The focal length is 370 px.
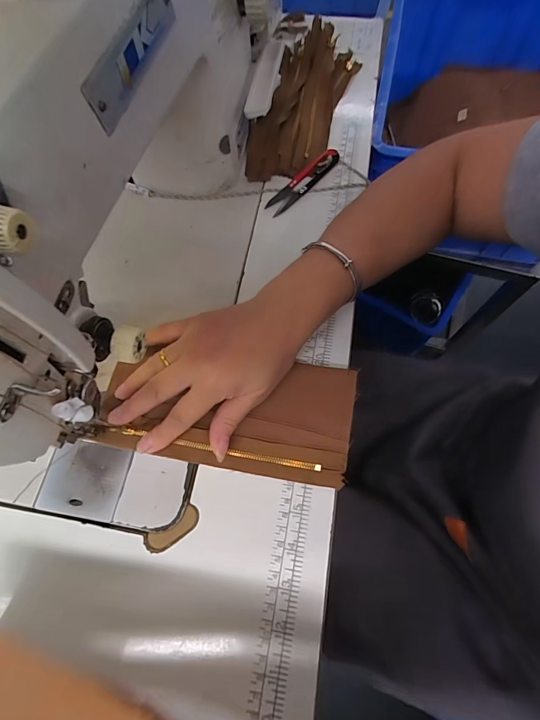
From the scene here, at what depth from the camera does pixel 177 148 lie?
34.1 cm

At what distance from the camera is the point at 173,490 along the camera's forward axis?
0.290 m

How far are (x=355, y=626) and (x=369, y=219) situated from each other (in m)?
0.353

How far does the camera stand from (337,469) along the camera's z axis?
11.28 inches

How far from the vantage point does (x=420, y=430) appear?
429 millimetres

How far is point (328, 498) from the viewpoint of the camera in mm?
283

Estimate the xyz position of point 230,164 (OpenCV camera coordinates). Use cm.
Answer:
(-4.1, -20.2, 37.9)

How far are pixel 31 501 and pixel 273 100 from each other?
0.489 meters

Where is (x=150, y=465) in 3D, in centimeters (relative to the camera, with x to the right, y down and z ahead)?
(-9.6, 8.5, 29.7)

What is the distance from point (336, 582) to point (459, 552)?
0.406 feet

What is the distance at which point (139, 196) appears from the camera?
15.82 inches

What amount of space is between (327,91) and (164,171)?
228mm

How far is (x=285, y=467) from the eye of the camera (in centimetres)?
29.2

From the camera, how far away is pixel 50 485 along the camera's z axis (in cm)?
29.4

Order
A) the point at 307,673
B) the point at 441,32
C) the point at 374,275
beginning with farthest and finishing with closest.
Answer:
the point at 441,32 > the point at 374,275 > the point at 307,673

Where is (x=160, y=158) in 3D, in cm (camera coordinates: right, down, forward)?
(-10.4, -19.1, 34.9)

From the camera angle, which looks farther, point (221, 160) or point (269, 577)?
point (221, 160)

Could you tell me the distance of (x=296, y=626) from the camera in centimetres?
25.4

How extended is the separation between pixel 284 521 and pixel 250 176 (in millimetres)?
355

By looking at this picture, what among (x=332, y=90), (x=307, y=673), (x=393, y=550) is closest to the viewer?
(x=307, y=673)

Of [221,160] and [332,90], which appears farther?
[332,90]

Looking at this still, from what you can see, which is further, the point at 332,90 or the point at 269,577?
the point at 332,90

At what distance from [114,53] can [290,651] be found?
0.367 metres
